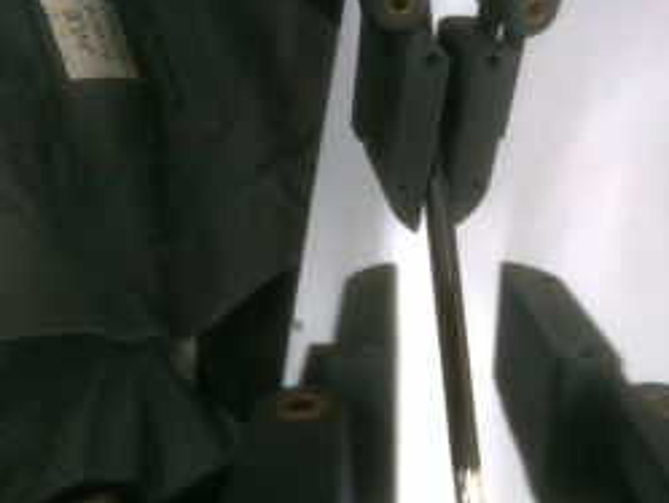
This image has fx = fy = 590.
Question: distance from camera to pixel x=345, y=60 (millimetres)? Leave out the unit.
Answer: 185

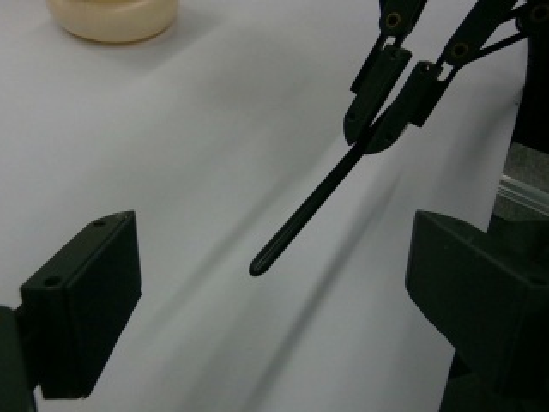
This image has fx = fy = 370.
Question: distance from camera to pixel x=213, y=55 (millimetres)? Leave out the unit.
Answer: 292

